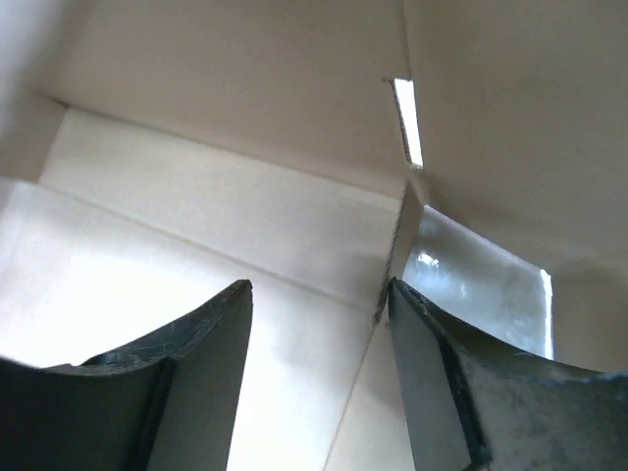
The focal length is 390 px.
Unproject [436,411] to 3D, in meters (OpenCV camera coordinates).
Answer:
(0.026, 0.038, 0.087)

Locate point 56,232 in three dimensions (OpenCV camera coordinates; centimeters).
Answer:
(-18.0, -0.6, 25.9)

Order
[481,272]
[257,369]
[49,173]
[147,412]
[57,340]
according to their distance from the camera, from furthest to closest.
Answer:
1. [49,173]
2. [57,340]
3. [257,369]
4. [481,272]
5. [147,412]

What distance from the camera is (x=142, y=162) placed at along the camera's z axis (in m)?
0.25

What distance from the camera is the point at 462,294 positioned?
185mm

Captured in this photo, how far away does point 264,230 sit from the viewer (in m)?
0.22

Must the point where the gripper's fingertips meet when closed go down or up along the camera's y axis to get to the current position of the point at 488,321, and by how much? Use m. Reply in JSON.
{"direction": "down", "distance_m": 0.020}

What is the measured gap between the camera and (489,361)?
0.07 meters

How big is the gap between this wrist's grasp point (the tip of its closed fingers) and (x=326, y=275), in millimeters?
55

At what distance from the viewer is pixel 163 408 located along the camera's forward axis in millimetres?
67

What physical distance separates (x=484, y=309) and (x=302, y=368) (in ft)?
0.31

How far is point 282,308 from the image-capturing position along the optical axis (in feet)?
0.68

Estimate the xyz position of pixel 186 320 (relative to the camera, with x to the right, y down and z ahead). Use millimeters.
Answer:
(-35, 21, 101)

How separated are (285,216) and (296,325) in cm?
6.0

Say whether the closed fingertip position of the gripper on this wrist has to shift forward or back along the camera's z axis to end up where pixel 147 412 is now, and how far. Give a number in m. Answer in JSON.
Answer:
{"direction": "back", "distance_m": 0.088}

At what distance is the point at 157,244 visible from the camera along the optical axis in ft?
0.77

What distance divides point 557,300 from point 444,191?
0.07 meters

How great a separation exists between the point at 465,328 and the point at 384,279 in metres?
0.10

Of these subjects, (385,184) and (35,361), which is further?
(35,361)

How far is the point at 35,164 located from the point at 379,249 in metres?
0.25

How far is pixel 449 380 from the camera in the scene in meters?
0.08

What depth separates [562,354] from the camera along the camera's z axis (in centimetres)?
16.9

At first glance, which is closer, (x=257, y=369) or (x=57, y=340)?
(x=257, y=369)

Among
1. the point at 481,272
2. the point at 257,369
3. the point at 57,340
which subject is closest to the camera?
the point at 481,272

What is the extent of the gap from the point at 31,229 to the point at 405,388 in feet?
0.91

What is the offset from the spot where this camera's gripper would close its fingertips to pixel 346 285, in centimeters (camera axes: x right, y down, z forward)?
(1.4, 0.5, 5.1)
